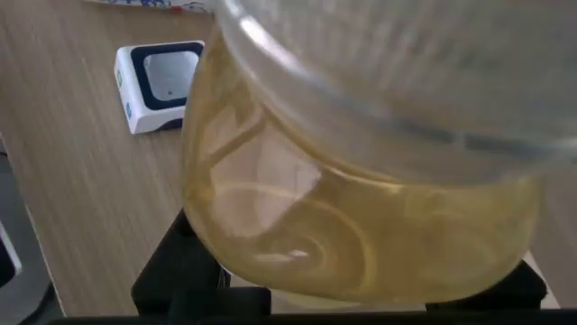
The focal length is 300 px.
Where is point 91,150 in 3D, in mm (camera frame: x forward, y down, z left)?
(344, -13, 234)

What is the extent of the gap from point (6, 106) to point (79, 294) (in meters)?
0.221

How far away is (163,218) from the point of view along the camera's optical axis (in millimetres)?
355

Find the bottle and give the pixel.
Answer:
[361, 162]

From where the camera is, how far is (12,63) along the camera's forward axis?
13.19 inches

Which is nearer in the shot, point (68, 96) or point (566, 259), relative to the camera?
point (566, 259)

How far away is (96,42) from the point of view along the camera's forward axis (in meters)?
0.390

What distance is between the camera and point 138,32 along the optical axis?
0.425m

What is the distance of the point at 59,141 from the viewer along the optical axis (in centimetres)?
33.2

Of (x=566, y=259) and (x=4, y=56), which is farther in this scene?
(x=4, y=56)

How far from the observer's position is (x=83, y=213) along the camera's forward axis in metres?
0.319

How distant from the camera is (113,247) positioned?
0.321 m

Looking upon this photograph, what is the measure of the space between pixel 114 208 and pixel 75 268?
0.071 meters

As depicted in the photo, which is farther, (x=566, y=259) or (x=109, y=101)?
(x=109, y=101)

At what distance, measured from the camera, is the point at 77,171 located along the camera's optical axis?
330mm

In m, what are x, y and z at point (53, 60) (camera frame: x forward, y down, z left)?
(0.358, -0.125, 0.291)

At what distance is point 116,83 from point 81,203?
163 millimetres

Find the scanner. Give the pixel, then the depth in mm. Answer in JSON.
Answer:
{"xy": [162, 86], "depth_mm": 351}

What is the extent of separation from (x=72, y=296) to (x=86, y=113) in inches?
8.16
